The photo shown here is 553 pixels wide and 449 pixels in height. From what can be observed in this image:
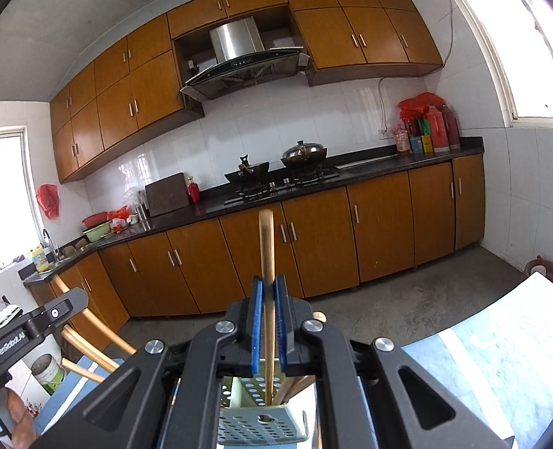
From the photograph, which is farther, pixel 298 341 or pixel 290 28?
pixel 290 28

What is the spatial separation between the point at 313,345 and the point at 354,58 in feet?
5.606

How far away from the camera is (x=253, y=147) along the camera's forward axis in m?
1.767

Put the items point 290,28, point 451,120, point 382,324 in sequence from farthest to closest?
point 290,28 > point 451,120 > point 382,324

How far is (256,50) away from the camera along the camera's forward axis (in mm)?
1265

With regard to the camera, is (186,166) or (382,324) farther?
(186,166)

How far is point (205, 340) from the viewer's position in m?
0.069

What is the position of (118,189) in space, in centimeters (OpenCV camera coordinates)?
(-161.6, -36.0, 192.0)

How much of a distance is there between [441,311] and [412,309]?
190mm

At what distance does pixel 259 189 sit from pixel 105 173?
175.3 cm

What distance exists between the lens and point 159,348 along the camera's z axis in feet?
0.205

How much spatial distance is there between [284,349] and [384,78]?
2177 millimetres

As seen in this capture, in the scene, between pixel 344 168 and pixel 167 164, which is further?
pixel 167 164

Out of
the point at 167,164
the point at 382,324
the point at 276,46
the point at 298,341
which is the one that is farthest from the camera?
the point at 167,164

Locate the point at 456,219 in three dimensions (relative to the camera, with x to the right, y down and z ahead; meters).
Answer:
(1.284, -0.035, 1.262)

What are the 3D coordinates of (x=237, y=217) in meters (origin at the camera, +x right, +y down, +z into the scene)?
(-0.226, -0.040, 1.331)

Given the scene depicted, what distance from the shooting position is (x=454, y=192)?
1209 millimetres

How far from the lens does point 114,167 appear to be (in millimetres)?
1860

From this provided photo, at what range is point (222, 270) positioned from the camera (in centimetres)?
143.7

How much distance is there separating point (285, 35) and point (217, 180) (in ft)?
4.701

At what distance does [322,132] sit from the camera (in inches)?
67.30

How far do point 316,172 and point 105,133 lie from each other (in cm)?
172.7

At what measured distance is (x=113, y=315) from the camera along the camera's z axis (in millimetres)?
1442
